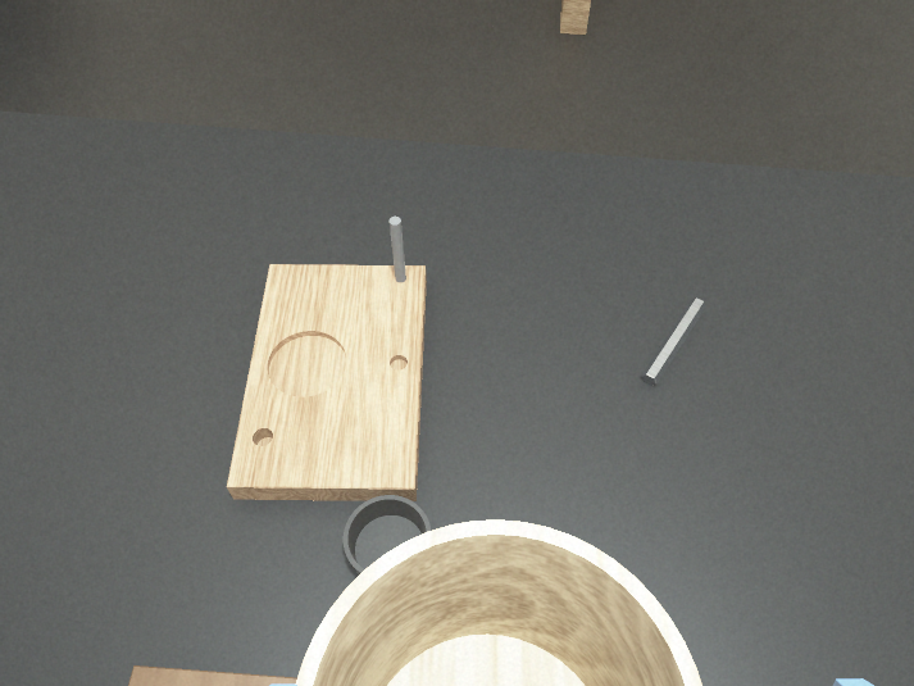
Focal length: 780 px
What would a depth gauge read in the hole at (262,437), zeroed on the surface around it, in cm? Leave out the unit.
0.8
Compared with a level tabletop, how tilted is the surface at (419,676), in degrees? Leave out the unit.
0
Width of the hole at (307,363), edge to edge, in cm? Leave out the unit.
3.5
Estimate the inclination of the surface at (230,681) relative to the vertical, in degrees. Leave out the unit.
90
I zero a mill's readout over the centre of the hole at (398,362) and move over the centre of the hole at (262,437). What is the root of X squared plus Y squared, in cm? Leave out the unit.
6.7
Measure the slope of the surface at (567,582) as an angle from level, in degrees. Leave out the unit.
90
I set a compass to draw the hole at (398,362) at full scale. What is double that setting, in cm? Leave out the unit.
0.8
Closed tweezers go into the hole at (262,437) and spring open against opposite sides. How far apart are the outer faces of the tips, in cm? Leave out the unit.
0.9
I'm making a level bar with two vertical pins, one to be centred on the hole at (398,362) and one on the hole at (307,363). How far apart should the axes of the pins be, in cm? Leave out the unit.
4.1
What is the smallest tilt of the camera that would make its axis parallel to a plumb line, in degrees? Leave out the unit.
34
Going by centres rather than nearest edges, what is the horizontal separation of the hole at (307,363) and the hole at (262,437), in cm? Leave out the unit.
4.0
